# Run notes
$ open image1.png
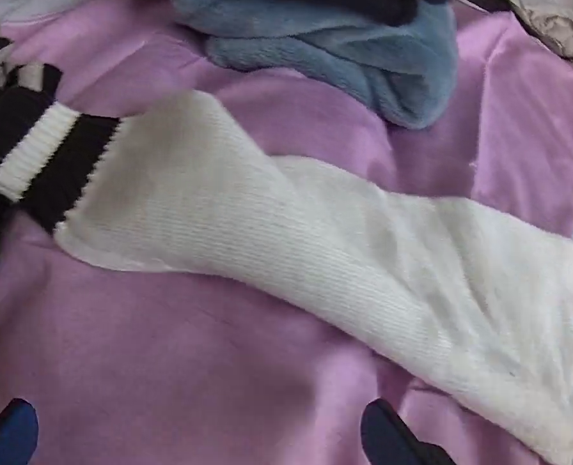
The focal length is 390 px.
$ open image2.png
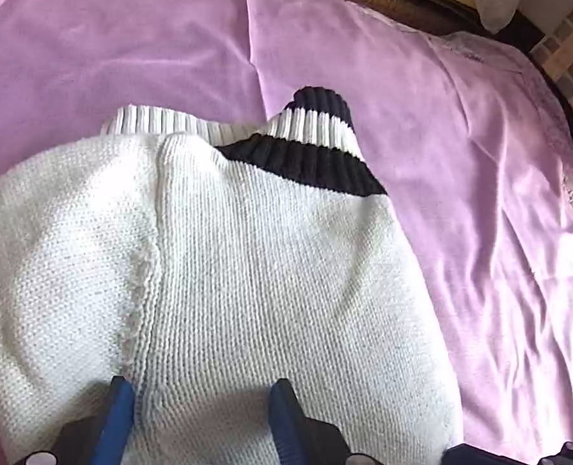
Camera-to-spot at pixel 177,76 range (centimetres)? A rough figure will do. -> Somewhere near 27 centimetres.
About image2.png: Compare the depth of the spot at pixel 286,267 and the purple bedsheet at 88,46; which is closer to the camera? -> Should be the spot at pixel 286,267.
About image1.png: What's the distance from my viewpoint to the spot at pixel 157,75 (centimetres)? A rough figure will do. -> It's roughly 22 centimetres from the lens.
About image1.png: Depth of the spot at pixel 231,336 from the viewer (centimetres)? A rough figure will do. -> It's roughly 14 centimetres from the lens.
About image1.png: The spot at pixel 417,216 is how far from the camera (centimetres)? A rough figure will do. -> 19 centimetres from the camera.
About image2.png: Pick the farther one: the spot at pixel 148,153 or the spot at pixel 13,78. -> The spot at pixel 13,78 is the more distant one.
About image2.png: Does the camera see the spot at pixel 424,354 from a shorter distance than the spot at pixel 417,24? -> Yes.
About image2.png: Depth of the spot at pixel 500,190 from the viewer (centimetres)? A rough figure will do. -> The camera is 35 centimetres from the spot at pixel 500,190.
